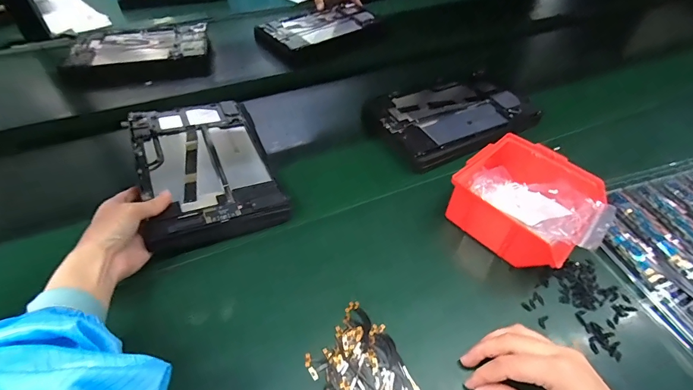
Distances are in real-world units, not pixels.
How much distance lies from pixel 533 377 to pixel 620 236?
231mm

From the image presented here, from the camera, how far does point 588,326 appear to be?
0.352 metres

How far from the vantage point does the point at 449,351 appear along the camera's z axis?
1.112 ft

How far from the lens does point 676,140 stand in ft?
1.878

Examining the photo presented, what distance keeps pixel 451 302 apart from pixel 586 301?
135 millimetres

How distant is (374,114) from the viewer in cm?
56.4

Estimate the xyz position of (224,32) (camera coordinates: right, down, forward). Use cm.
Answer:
(-27.4, -36.5, 82.8)

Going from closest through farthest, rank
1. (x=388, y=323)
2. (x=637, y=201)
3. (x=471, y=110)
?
(x=388, y=323) < (x=637, y=201) < (x=471, y=110)

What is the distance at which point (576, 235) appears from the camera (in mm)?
349

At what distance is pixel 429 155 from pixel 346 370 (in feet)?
0.956

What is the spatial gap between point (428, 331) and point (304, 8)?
77.1cm

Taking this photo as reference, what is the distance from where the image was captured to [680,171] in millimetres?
476

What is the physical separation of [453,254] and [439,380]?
133 mm

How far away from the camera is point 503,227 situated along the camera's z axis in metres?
0.373

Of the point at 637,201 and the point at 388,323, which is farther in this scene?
the point at 637,201

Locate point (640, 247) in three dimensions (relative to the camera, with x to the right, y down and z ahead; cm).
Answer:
(32.1, 5.7, 40.0)

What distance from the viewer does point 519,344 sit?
29.9 centimetres

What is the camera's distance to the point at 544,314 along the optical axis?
0.361m

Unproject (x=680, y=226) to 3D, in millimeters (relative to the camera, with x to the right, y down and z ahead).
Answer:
(383, 36, 420)

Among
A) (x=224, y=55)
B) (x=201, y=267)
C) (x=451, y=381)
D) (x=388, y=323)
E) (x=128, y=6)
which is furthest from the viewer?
(x=128, y=6)

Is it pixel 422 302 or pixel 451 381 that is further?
pixel 422 302

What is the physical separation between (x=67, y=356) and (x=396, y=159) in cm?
38.8
